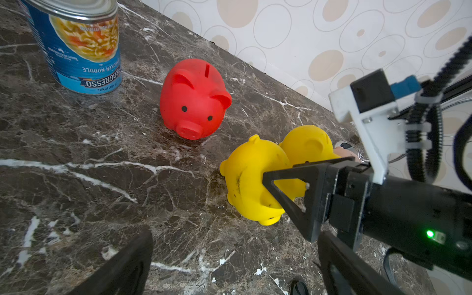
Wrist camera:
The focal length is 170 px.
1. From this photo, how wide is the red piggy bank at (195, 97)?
9 cm
